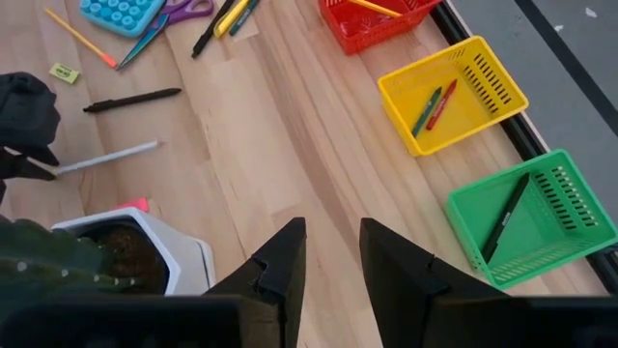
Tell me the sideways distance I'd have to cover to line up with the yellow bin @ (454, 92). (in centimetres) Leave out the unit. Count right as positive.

+19.8

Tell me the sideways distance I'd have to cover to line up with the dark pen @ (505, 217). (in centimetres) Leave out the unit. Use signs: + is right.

+23.9

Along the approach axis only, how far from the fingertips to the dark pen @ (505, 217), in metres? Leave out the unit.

0.252

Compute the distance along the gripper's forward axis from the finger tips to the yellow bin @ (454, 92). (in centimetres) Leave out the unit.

36.1

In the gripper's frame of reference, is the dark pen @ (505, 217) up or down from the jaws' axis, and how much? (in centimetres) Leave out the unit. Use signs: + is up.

-13.1

